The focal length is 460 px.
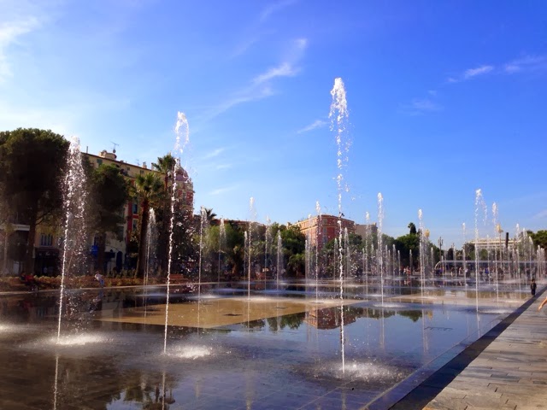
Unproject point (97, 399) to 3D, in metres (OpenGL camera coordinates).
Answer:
(-2.27, -2.50, -5.87)

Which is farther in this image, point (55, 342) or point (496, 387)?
point (55, 342)

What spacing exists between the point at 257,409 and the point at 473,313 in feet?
42.9

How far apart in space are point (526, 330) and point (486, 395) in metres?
7.25

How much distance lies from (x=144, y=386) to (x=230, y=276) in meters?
42.9

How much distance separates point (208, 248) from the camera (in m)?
49.4

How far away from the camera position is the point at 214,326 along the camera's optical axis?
41.9 ft

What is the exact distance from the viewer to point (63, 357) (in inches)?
333

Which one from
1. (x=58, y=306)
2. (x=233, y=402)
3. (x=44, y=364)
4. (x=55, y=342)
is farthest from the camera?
(x=58, y=306)

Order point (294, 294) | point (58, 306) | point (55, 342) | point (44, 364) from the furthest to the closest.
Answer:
point (294, 294)
point (58, 306)
point (55, 342)
point (44, 364)

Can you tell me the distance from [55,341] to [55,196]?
24.4 metres

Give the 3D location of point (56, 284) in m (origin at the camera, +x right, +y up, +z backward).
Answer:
(-14.41, -5.26, -30.33)

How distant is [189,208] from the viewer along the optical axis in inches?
1941

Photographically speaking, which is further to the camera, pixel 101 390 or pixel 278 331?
pixel 278 331

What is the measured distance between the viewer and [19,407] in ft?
18.0

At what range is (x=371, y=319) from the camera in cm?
1448

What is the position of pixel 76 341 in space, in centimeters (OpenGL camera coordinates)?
(-442, -306, -1023)

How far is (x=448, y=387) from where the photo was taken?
6398 mm

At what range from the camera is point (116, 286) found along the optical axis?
33094mm

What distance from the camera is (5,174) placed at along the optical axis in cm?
3012

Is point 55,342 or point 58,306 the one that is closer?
point 55,342

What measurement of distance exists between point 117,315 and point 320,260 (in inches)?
2267

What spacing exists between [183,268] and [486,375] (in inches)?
1773
